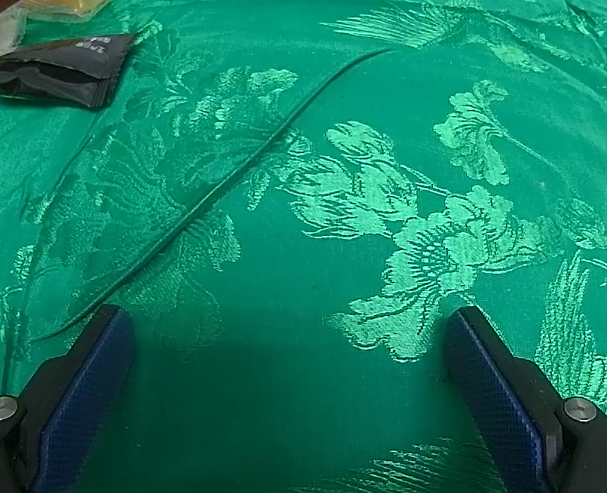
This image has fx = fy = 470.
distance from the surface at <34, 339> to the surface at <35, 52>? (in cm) ~12.7 cm
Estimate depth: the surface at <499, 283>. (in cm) Roughly 13.1 cm from the viewpoint.
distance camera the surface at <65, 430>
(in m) It's 0.074 m away.
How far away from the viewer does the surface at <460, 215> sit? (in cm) It's about 14.3 cm away.
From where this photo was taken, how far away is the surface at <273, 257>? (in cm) I'd say 13.4 cm.
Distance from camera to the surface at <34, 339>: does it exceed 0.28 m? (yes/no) no
